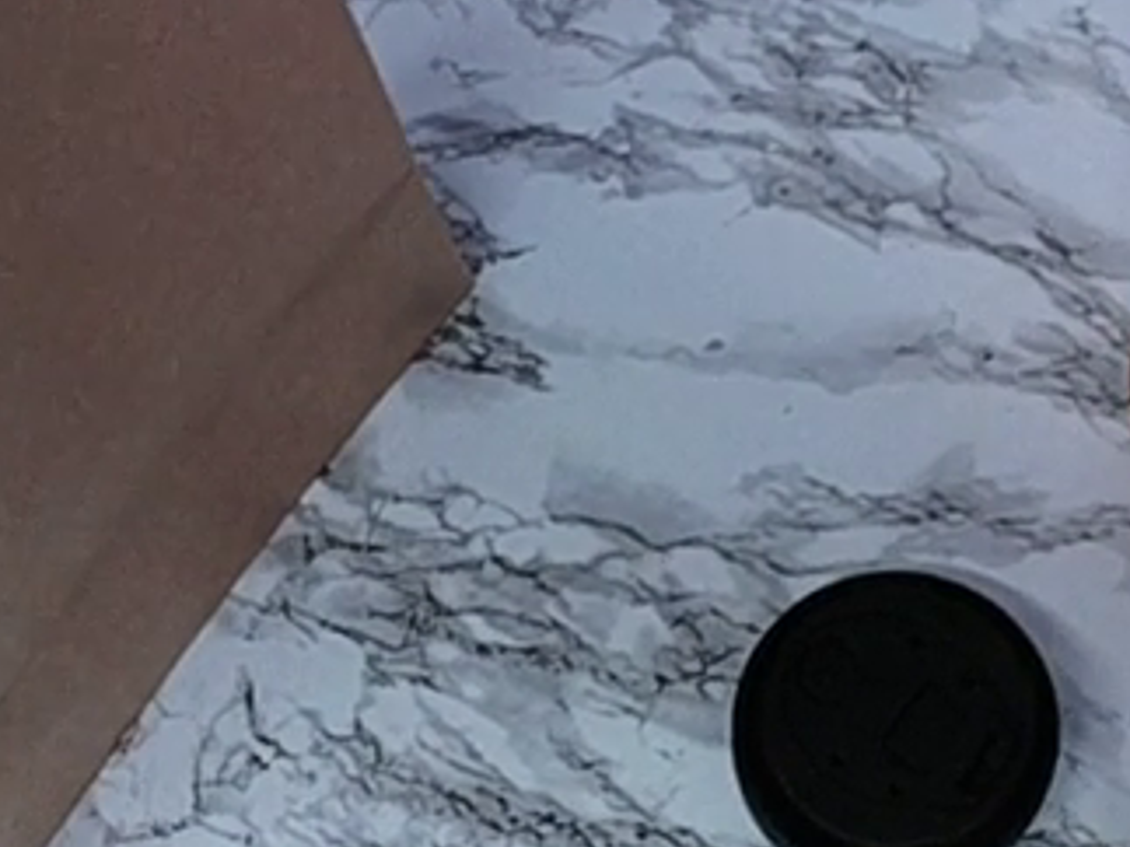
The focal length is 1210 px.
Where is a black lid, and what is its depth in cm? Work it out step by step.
Position in the image: (897, 726)
Edge pixels: (732, 733), (1058, 733)
Apparent size = 1058 − 732 = 326 px
Physical size ≈ 8.6 cm
Depth = focal length × physical size ÷ apparent size = 1210 × 8.6 ÷ 326 = 31.9 cm
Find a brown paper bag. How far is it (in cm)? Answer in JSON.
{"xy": [19, 229], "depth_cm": 22.6}
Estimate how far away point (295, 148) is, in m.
0.300
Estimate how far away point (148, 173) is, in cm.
25.5
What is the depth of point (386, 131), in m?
0.330
